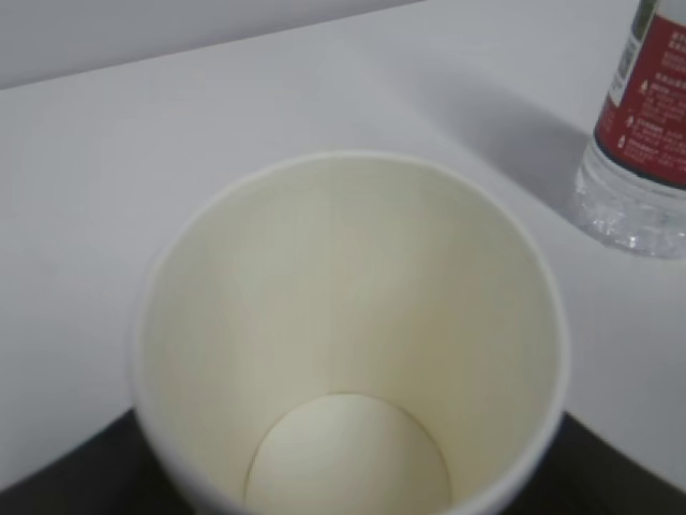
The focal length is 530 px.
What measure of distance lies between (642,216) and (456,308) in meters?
0.121

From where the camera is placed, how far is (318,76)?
1.081 ft

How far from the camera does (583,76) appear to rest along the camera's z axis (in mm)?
327

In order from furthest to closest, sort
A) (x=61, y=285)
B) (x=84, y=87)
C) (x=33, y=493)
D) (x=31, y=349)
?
(x=84, y=87)
(x=61, y=285)
(x=31, y=349)
(x=33, y=493)

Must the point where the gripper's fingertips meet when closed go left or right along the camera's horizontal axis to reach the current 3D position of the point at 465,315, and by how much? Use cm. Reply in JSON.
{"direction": "right", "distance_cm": 2.4}

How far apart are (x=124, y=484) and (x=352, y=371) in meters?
0.083

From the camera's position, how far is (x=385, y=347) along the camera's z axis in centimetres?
13.9

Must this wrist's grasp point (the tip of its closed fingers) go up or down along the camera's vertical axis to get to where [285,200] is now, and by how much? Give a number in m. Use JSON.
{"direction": "up", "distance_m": 0.040}

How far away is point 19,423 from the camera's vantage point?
15.2cm

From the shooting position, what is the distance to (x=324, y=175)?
106mm

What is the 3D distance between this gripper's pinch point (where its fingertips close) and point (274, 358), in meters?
0.021

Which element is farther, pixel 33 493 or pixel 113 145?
pixel 113 145

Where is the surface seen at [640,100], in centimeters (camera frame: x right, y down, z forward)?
(10.1, -4.7, 18.0)

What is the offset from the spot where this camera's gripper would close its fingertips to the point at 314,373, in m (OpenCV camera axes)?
(-0.010, 0.005, 0.025)

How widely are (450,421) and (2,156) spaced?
0.247 meters

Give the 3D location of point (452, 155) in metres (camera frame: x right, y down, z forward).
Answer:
(0.054, -0.042, 0.260)

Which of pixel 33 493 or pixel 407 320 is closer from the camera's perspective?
pixel 33 493

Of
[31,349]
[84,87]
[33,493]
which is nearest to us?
[33,493]

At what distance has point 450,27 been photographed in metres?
0.393

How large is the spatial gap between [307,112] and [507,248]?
0.215 m

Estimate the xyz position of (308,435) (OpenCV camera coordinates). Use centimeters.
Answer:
(-1.0, 5.4, 14.7)

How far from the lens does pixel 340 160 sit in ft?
0.346

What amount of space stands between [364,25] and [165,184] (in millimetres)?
227

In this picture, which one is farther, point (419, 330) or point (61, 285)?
point (61, 285)

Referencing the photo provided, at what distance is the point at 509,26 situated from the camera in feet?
1.289

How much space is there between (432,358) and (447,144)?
161mm

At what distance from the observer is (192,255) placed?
9.2 cm
